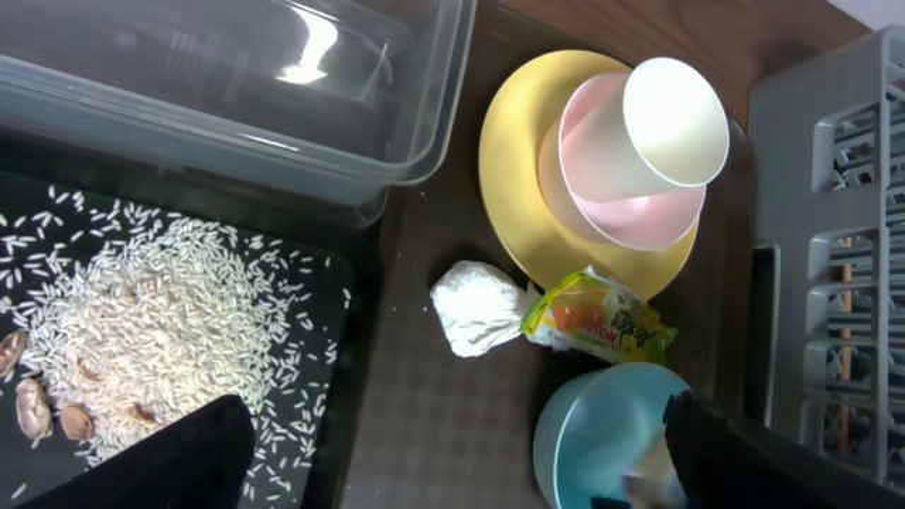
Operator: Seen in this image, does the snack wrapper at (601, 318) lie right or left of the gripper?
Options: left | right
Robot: right
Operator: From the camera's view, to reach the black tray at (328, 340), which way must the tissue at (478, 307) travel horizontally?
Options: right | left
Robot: left
